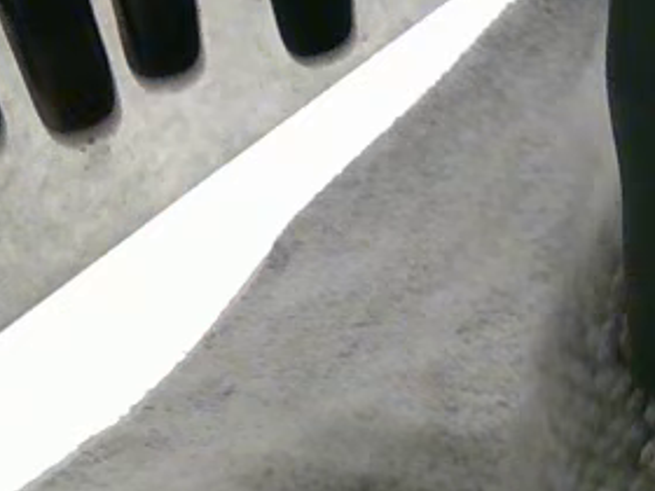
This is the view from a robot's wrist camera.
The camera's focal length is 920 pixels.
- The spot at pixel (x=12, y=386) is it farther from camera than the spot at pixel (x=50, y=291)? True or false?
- false
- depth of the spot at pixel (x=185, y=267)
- 22.9 in
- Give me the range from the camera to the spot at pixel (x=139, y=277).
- 24.2 in
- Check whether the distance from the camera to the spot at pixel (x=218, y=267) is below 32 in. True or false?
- true
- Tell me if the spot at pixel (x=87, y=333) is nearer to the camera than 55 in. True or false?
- true
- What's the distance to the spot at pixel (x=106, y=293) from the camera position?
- 24.3 in
